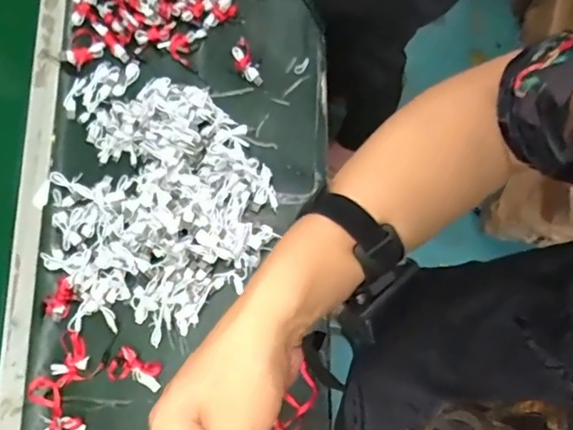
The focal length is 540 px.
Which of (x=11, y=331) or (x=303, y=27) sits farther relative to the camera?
(x=303, y=27)

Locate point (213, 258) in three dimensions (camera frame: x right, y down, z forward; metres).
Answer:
(-0.101, 0.058, 0.722)

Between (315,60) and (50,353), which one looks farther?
(315,60)

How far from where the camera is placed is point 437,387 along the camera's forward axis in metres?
0.351

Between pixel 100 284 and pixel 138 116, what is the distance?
9.80 inches

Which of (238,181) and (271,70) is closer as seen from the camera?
(238,181)

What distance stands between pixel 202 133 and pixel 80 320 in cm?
31.3

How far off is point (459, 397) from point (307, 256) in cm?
12.8

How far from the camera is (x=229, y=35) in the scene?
84.8 centimetres

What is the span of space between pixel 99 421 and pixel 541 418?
22.82 inches

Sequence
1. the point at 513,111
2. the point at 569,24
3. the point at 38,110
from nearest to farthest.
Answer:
the point at 513,111
the point at 38,110
the point at 569,24

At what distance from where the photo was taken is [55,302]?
722 millimetres

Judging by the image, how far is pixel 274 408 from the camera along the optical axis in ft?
1.005

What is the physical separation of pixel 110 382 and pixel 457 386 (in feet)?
1.709

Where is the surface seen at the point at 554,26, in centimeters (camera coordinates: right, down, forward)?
(64.3, -45.5, 136.2)

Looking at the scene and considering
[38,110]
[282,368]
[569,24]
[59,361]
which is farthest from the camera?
[569,24]

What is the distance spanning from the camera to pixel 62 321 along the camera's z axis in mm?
720

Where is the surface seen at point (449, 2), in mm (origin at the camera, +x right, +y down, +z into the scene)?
(218, -287, 756)

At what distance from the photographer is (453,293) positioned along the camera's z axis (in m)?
0.419

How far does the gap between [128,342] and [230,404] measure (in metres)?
0.462

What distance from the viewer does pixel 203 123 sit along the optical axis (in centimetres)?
78.2

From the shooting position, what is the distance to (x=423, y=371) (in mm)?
373

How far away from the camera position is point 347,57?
994 mm
